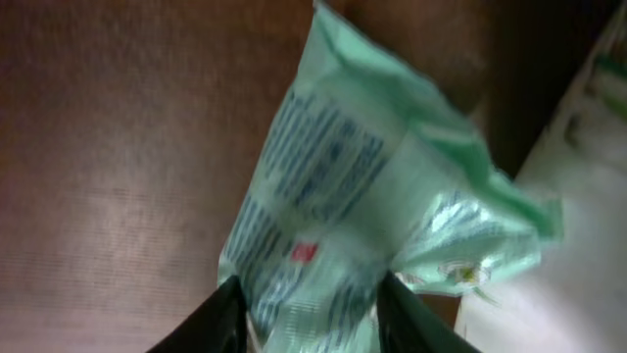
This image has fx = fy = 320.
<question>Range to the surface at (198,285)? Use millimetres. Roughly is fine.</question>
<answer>about 124mm</answer>
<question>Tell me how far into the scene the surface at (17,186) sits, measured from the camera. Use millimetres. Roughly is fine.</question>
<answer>about 105mm</answer>
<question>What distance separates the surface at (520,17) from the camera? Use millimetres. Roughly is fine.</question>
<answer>about 79mm</answer>
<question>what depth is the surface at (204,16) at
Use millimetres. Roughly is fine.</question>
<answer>about 81mm</answer>
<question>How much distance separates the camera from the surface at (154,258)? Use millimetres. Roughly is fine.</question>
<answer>about 118mm</answer>
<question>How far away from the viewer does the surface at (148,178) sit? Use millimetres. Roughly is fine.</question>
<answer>about 103mm</answer>
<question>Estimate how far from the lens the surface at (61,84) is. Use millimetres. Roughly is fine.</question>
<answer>about 89mm</answer>
